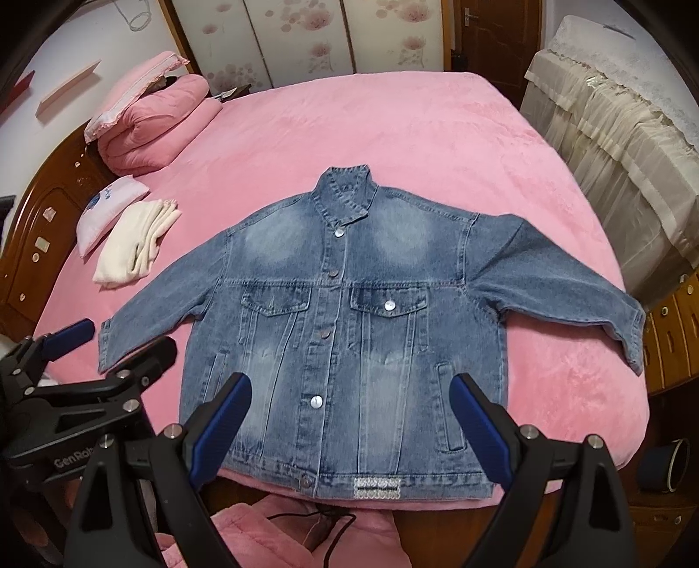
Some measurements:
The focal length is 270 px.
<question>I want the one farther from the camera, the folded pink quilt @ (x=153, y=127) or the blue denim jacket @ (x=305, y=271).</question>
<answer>the folded pink quilt</answer>
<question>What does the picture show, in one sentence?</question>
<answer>The picture shows a blue denim jacket spread out on a pink bed in a bedroom, with black and blue gripper jaws in the foreground.</answer>
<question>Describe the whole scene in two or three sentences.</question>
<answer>A blue denim jacket is laid out flat and buttoned on a bed with a pink cover, with its sleeves spread to the sides. A folded pink quilt, a pale pillow and a folded cream cloth lie on the left by a wooden headboard. Black gripper jaws with blue pads reach in from the bottom, and flower-patterned panels and a wooden door stand at the back of the room.</answer>
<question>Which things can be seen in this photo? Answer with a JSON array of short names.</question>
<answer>["denim jacket", "bed", "folded quilt", "pillow", "folded cloth", "wooden headboard", "sliding doors with flower pattern", "wooden door", "lace cover", "gripper"]</answer>
